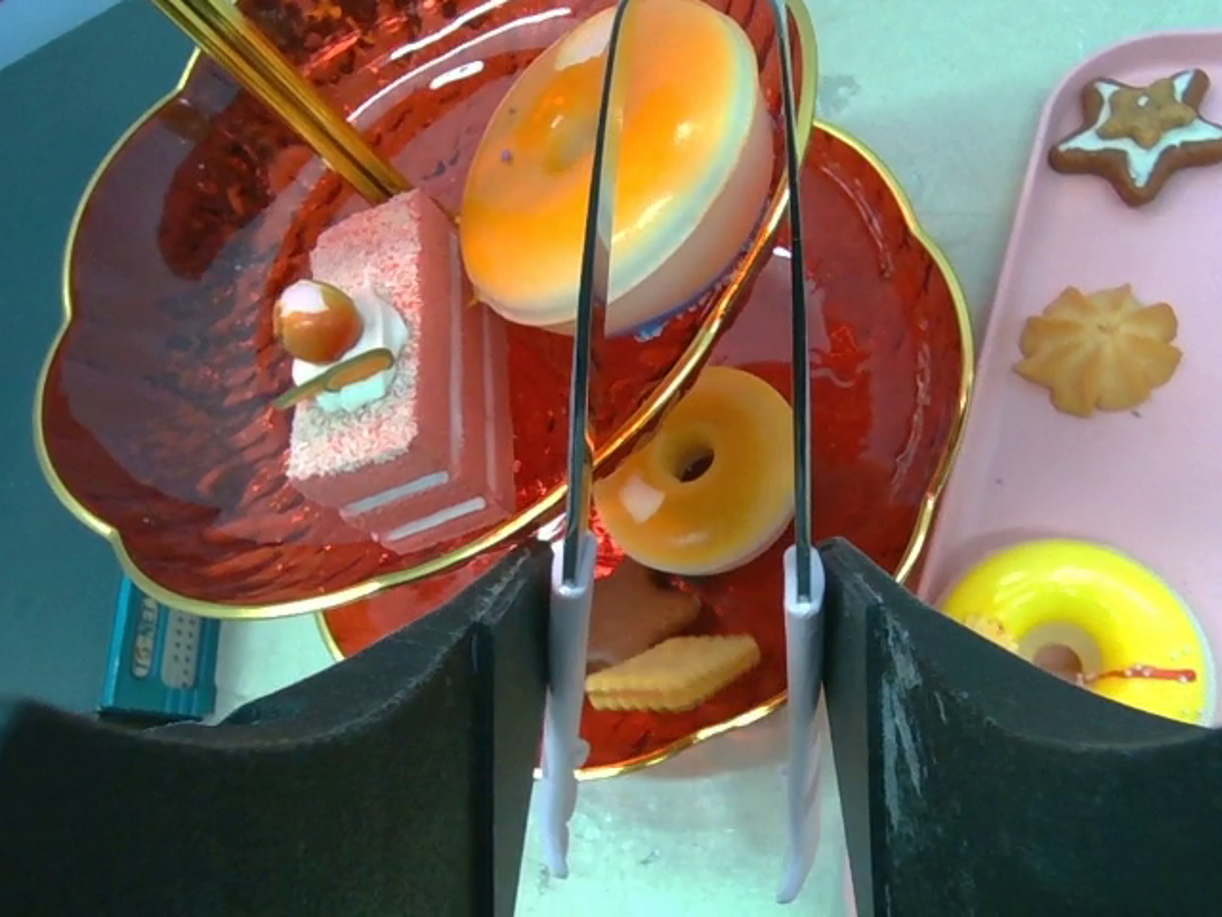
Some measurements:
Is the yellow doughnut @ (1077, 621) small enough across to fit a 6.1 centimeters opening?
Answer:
yes
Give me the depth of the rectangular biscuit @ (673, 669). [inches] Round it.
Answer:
9 inches
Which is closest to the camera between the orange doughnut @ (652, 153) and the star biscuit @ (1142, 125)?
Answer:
the orange doughnut
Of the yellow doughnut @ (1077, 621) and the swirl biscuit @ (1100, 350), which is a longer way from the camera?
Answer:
the swirl biscuit
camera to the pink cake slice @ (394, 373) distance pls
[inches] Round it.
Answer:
6 inches
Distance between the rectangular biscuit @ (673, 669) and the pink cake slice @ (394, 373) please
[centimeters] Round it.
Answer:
12 centimeters
